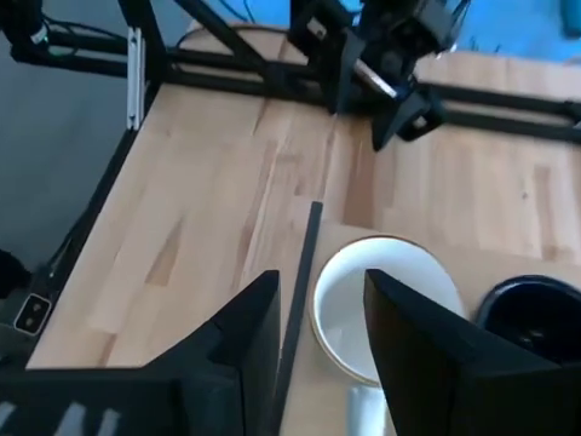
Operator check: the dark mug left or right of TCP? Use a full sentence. For alignment with the dark mug, the direction of travel is right.
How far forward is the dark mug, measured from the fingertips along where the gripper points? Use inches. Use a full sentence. In the pointing direction, the distance still to close between the jaws and the dark mug is 6.4 in.
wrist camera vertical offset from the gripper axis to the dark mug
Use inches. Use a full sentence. Looking through the wrist camera, the vertical separation between the gripper's forward line and the dark mug is 4.6 in down.
